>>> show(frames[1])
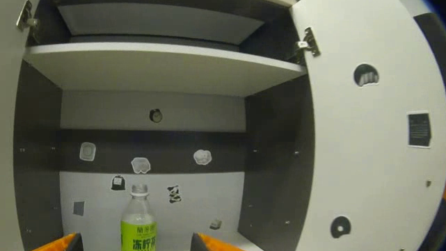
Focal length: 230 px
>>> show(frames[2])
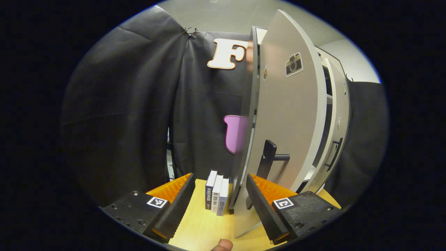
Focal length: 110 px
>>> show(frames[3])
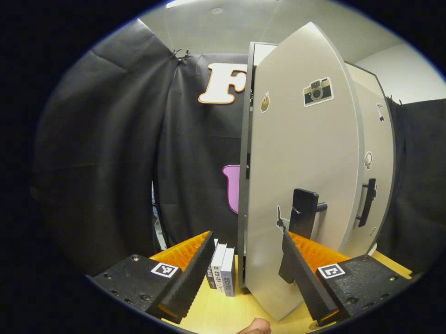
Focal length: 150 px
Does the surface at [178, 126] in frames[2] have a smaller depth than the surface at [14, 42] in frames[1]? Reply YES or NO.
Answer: NO.
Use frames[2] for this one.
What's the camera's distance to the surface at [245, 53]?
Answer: 57.8 centimeters.
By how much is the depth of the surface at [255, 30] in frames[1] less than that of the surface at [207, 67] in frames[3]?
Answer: 11.8 centimeters.
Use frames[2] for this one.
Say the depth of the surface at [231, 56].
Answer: 58.2 centimeters.
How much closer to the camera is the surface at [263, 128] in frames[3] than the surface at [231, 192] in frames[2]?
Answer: 17.7 centimeters.
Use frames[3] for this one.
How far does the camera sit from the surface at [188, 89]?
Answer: 67.9 centimeters.
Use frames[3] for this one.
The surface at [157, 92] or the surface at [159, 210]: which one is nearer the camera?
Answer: The surface at [157, 92].
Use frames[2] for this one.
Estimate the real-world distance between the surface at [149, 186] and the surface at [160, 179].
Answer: 12.6 centimeters.
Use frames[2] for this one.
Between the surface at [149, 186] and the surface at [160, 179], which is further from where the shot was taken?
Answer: The surface at [160, 179].
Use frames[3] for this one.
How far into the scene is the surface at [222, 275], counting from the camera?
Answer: 36.2 centimeters.
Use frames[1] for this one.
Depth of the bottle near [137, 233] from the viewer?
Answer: 28.4 centimeters.
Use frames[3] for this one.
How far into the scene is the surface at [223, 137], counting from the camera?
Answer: 68.1 centimeters.
